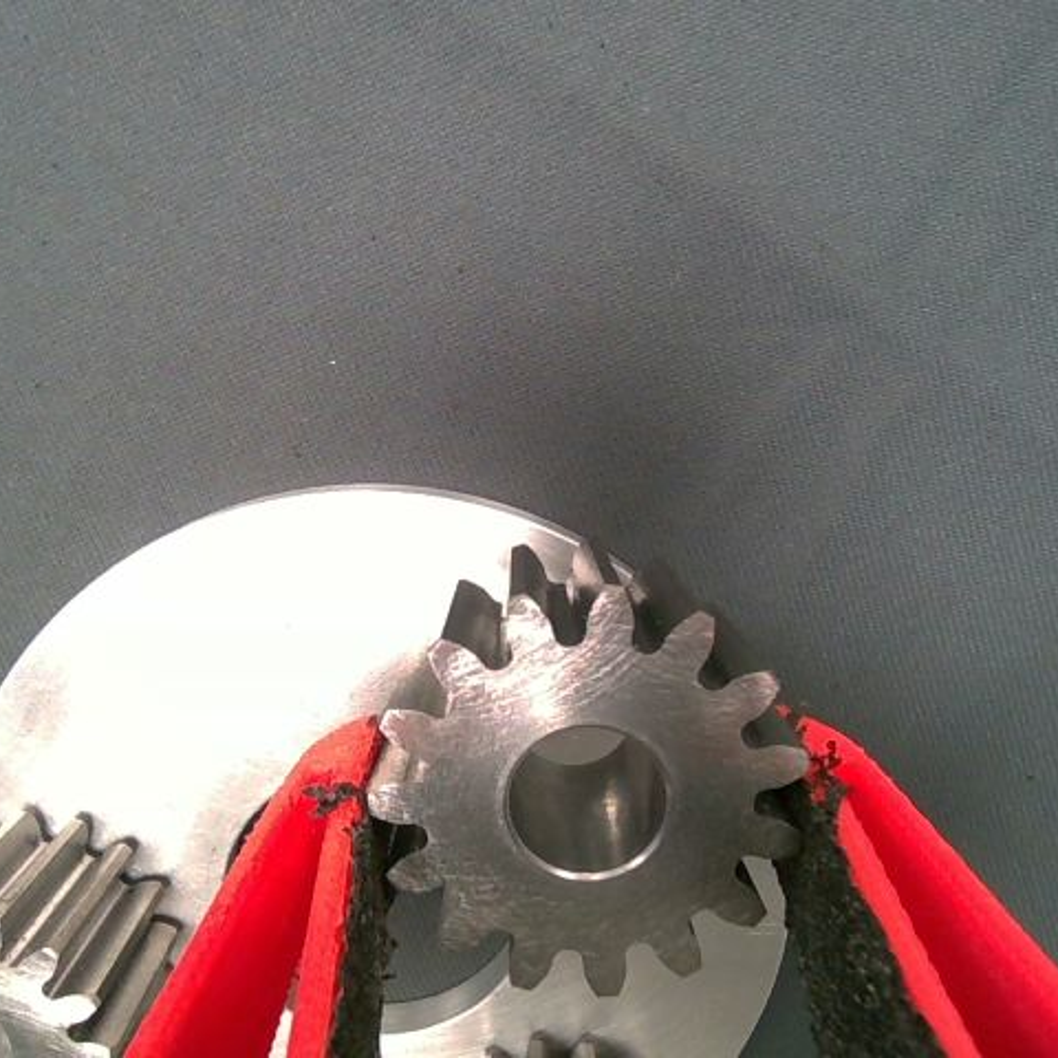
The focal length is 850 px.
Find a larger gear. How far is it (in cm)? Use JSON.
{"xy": [585, 849], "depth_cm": 8.1}
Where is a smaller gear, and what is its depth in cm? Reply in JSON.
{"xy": [16, 948], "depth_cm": 10.9}
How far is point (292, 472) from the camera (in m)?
0.13
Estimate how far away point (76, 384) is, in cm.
12.5
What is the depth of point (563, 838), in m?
0.08
